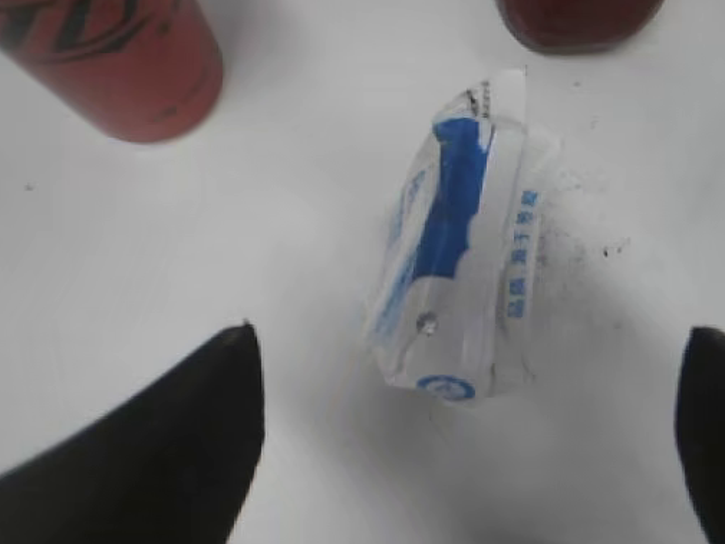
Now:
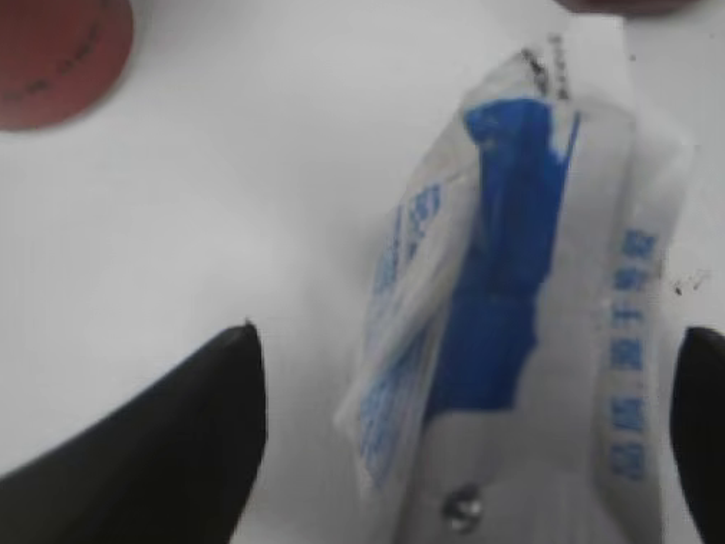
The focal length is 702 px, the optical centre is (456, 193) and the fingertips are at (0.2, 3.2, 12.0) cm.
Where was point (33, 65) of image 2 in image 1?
[165, 99]
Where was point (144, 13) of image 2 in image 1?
[230, 58]
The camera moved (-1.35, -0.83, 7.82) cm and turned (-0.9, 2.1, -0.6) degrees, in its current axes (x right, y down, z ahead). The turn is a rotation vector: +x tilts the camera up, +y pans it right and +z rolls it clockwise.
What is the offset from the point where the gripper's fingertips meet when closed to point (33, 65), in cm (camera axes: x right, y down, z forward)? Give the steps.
Same point in image 1: (165, 99)
Lens distortion: small
Corrected for the turn = (165, 99) rotated by (0.9, -2.1, 0.6) degrees = (135, 83)
Shift in x = 135 - 33 = 102 px
Pixels from centre = 135 - 456 = -321 px
Depth = (focal length × move right - pixels from centre × move ahead) / shift = (702 × (-1.35) - (-321) × 7.82) / 102 = (-947.7 - (-2510.22)) / 102 = 1562.52 / 102 = 15.3 cm
Right of the camera = (x - centre x) × depth / focal length = (33 - 456) × 15.3 / 702 = -9.2 cm
Down from the camera = (y - centre y) × depth / focal length = (65 - 193) × 15.3 / 702 = -2.8 cm
From the fingertips = (right, down, depth) - fingertips = (-9.2, -2.8, 15.3) - (0.2, 3.2, 12.0) = (-9.4, -6.0, 3.3) cm
Is that point where the fingertips would close? no
